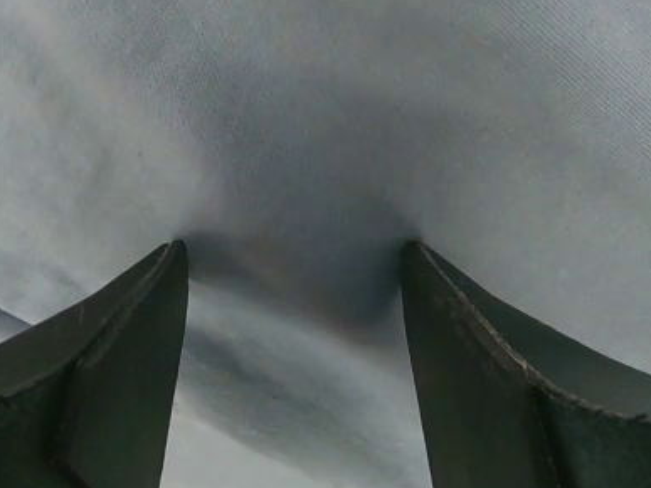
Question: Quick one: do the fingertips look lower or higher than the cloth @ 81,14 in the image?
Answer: lower

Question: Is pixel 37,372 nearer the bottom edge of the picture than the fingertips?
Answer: yes

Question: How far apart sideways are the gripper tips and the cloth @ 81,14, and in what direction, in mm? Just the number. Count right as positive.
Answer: -40

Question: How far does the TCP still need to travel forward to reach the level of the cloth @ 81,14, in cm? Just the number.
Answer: 2

